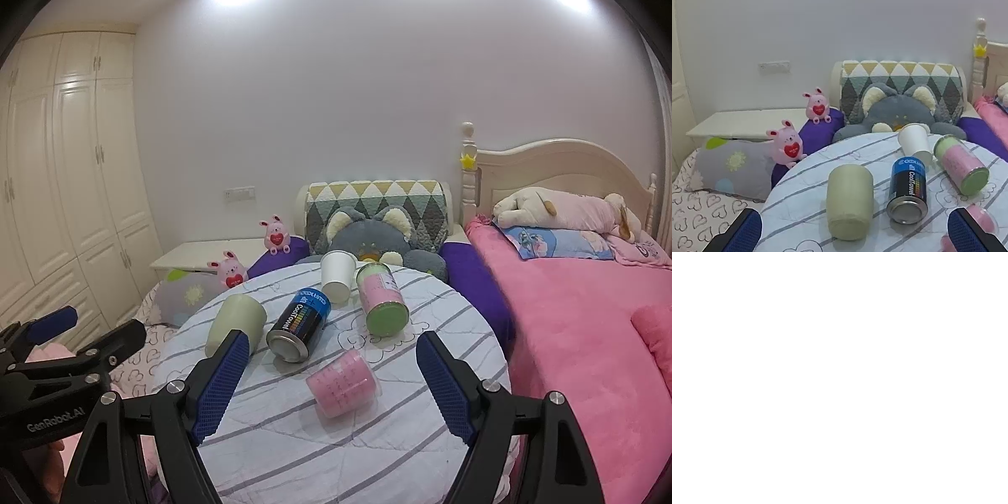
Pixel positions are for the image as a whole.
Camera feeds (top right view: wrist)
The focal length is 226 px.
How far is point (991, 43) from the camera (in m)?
1.032
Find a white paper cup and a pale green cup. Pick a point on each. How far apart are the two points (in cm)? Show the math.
White paper cup: pixel (914, 142), depth ≈ 46.7 cm
Pale green cup: pixel (849, 203), depth ≈ 31.0 cm
Gap in the image plane ≈ 16.1 cm
Depth gap = 46.7 − 31.0 = 15.7 cm
Distance = √(gap in the image plane² + depth gap²) = √(16.1² + 15.7²) = 22.5 cm
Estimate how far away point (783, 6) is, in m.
1.146
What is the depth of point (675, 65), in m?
1.362
